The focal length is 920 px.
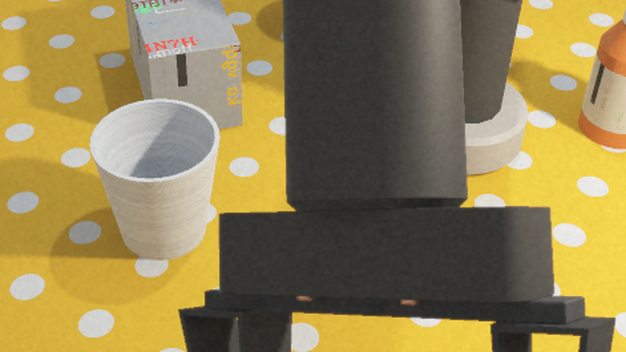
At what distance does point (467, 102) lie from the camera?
66.5cm

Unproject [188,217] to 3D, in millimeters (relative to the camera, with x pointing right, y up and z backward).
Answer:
(-80, -26, -591)

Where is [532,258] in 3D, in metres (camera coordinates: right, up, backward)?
(0.059, -0.022, -0.254)

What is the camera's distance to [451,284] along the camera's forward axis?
252 mm

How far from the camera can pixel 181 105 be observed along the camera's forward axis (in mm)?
609

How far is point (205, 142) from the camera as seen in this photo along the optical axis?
60.9 cm

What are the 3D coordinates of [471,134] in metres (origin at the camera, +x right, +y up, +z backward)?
(0.114, 0.030, -0.669)

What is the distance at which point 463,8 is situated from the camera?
617 millimetres

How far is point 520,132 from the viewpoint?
68.2 centimetres

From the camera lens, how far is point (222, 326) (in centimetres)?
32.0

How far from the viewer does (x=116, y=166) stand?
2.012 ft

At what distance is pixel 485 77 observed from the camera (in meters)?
0.651
